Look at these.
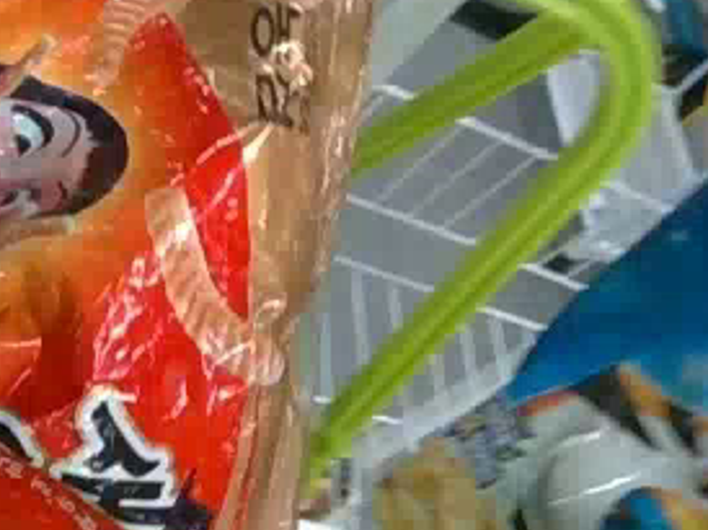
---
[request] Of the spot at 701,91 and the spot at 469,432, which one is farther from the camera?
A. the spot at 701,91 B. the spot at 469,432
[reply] A
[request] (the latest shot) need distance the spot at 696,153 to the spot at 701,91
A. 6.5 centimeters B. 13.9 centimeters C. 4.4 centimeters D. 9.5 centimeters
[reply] B
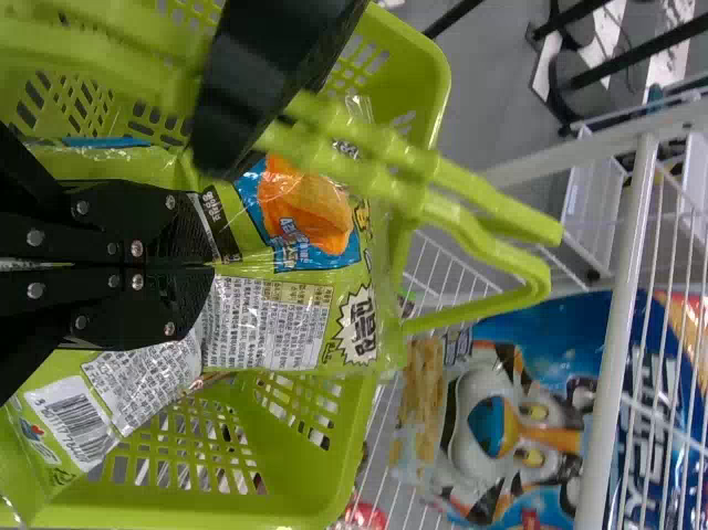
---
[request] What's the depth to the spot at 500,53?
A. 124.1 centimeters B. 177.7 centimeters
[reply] B
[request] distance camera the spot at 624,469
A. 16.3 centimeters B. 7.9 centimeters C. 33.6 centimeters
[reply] C
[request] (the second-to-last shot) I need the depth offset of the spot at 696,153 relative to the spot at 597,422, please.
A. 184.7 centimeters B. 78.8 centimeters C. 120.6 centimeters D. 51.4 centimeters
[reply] A
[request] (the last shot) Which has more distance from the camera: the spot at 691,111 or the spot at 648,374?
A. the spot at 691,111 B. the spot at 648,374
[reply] B
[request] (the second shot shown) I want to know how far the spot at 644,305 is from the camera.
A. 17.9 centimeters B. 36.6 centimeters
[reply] B
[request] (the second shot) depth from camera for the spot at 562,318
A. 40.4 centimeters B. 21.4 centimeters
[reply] A
